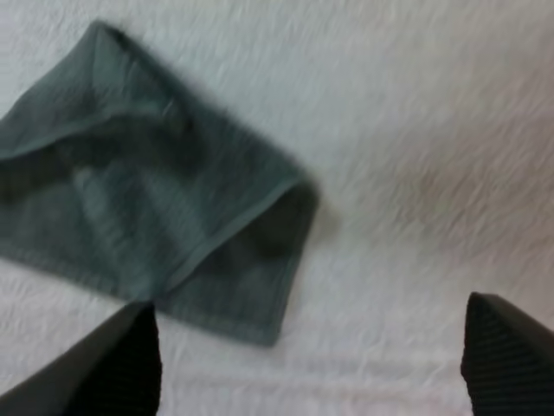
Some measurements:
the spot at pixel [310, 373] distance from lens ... 13.2 inches.
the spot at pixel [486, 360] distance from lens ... 4.0 inches.
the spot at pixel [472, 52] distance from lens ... 13.2 inches.
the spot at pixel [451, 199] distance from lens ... 12.9 inches.
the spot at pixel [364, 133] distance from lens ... 13.5 inches.
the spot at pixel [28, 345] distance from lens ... 15.5 inches.
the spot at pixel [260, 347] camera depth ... 13.6 inches.
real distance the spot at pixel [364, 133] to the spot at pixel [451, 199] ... 2.7 inches.
